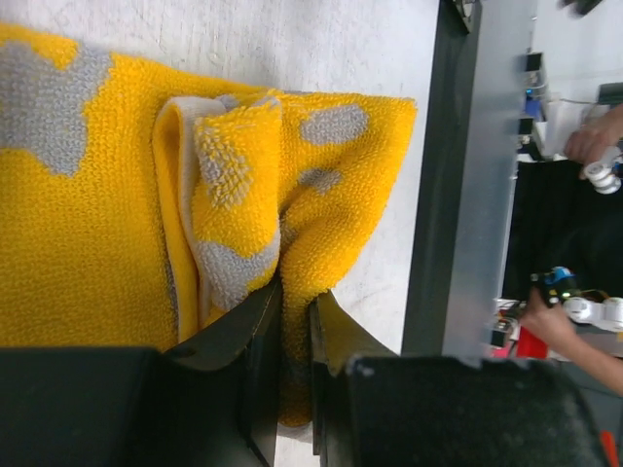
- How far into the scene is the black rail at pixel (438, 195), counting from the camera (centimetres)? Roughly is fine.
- about 35 centimetres
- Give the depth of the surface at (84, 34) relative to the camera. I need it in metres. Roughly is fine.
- about 0.09 metres
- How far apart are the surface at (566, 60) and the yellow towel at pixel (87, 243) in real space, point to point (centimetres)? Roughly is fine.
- about 241 centimetres
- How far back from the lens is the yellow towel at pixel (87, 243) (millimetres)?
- about 94 millimetres
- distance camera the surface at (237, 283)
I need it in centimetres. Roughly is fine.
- about 11 centimetres
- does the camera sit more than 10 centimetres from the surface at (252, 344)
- no
